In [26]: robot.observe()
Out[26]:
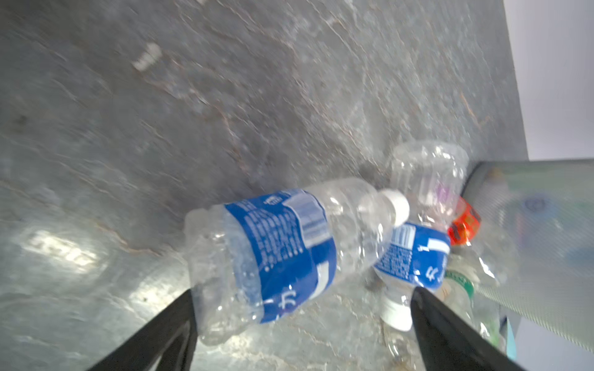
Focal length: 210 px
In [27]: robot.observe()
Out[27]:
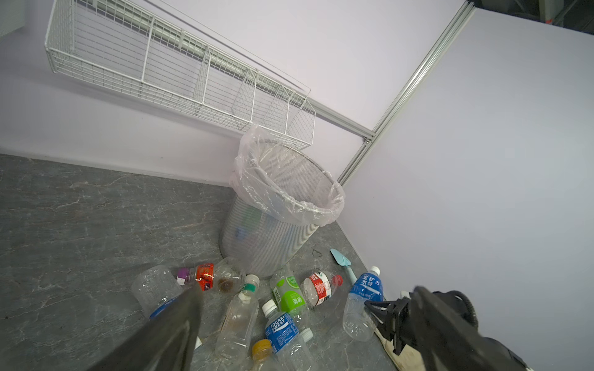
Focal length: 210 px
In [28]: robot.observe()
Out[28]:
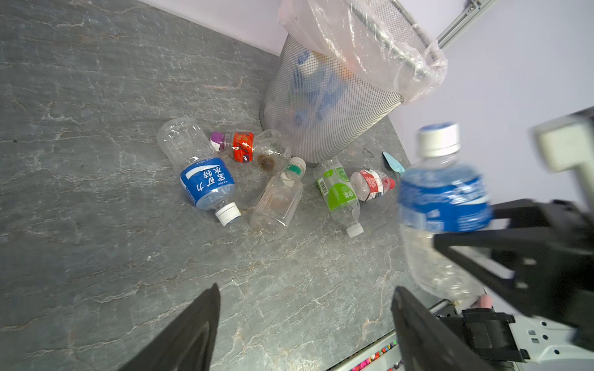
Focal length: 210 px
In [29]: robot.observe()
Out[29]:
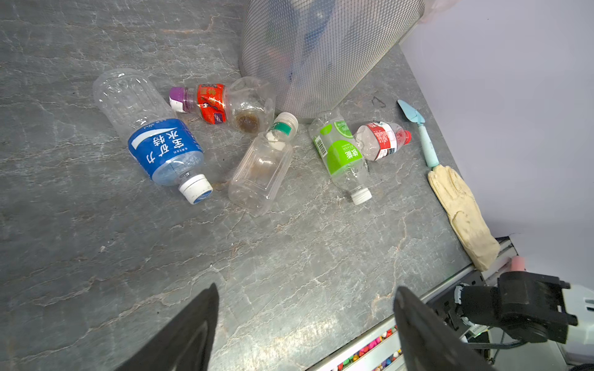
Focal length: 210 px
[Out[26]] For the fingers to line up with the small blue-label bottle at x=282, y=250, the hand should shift 0.3 inches to the left.
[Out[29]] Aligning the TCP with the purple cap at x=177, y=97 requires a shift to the left.
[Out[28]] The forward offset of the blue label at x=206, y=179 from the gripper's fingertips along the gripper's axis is 8.0 inches.
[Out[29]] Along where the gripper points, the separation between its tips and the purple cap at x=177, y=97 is 9.7 inches.
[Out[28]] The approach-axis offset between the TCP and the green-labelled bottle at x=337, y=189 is 12.6 inches.
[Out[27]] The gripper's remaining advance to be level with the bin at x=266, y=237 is 12.6 inches.
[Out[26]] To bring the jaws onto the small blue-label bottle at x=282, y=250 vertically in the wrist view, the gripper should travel 0.8 inches up.
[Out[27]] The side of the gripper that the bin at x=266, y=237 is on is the left.
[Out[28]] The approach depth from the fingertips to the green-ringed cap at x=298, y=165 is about 13.2 inches.
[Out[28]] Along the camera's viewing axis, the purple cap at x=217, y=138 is 14.4 inches out.
